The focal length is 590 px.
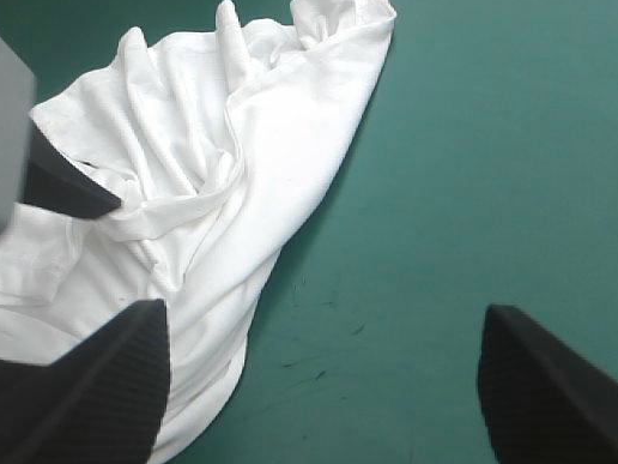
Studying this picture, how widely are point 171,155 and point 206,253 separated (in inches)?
3.45

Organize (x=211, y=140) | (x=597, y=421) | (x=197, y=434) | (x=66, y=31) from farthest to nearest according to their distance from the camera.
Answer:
(x=66, y=31)
(x=211, y=140)
(x=197, y=434)
(x=597, y=421)

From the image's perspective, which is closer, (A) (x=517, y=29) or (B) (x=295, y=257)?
(B) (x=295, y=257)

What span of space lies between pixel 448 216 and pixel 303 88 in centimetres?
13.7

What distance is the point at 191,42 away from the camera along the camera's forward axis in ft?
1.52

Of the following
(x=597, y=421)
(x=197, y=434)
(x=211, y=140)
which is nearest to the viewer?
(x=597, y=421)

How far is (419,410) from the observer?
0.32 m

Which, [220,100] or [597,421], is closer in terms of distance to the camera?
[597,421]

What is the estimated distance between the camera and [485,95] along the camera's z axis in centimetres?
42.7

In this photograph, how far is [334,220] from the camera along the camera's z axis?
384mm

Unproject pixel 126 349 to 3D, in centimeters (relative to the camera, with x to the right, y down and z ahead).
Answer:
(-3.0, 1.9, 10.0)

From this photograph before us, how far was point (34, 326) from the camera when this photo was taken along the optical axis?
34.8cm

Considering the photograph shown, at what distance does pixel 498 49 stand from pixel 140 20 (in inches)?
11.55

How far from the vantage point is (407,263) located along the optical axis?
36.6 centimetres

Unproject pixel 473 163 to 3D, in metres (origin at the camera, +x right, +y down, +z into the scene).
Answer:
(0.112, -0.046, 0.398)

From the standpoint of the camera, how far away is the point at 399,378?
333mm

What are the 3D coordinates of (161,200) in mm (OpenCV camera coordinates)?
(-89, -19, 357)

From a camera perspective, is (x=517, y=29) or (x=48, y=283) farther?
(x=517, y=29)

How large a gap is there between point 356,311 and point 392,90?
0.18 meters

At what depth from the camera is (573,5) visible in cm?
46.7

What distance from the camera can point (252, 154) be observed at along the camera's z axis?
377 millimetres

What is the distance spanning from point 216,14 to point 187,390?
1.025 ft

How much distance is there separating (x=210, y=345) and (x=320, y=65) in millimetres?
216
